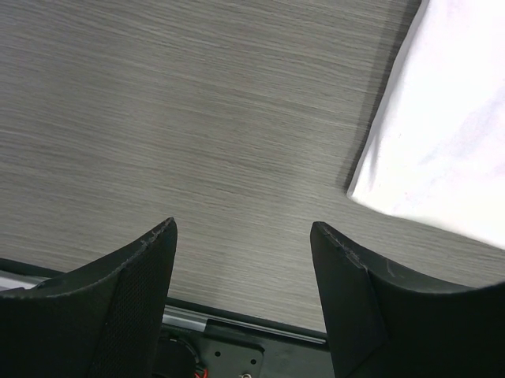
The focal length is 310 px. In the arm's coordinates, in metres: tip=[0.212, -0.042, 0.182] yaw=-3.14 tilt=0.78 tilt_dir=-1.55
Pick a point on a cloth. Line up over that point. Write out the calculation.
Cloth: pixel (432, 164)
Going straight down, the gripper lands at: (249, 191)
Offset right in the picture ≈ 0.176 m
Offset up in the picture ≈ 0.029 m
Picture right, in the arm's axes = (cos(yaw), sin(yaw)) = (cos(-3.14), sin(-3.14)) = (-1.000, -0.002)
Picture up, in the arm's axes = (-sin(yaw), cos(yaw)) = (0.002, -1.000)
Move = offset right * picture right + offset up * picture up = 0.176 * (-1.000, -0.002) + 0.029 * (0.002, -1.000) = (-0.176, -0.029) m
New position = tip + move = (0.212, -0.042) + (-0.176, -0.029) = (0.036, -0.071) m
Length of the move = sqrt((-0.176)^2 + (-0.029)^2) = 0.178 m
Lined up already (within 0.02 m)? 0.178 >= 0.02, so no
